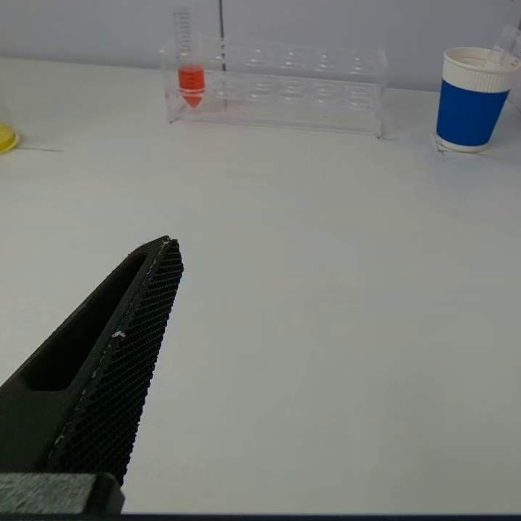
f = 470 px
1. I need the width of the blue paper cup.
about 6.2 cm
